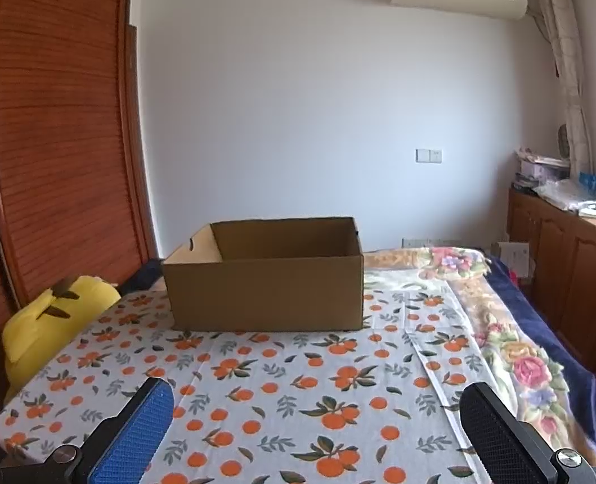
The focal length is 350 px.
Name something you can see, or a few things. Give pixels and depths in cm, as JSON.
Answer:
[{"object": "floral blanket", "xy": [523, 360], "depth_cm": 72.6}]

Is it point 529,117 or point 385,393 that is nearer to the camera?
point 385,393

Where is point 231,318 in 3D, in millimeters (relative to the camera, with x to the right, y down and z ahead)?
(-104, 117, 520)

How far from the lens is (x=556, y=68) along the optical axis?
165.0cm

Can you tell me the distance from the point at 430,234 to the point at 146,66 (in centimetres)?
232.7

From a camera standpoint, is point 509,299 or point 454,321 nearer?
point 454,321

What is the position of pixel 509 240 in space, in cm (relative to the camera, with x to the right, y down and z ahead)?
(144.2, -4.3, 206.9)

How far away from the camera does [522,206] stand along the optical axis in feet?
6.081

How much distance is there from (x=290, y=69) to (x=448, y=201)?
133.6 cm

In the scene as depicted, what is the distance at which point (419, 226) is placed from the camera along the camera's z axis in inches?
87.31

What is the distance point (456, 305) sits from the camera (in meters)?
0.559

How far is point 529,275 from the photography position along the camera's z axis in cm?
172.0

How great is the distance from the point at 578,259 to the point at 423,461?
5.158ft

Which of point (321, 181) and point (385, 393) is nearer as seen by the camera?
point (385, 393)

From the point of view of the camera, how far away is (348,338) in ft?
1.616

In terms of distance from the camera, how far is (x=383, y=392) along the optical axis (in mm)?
373

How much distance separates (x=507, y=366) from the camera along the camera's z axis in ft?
2.368

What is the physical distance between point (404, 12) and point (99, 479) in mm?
2442
